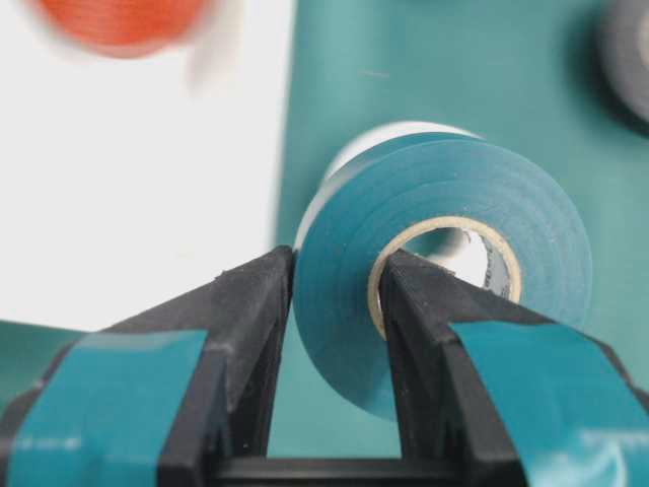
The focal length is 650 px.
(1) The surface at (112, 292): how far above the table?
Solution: 0 millimeters
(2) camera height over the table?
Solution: 258 millimeters
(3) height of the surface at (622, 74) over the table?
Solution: 19 millimeters
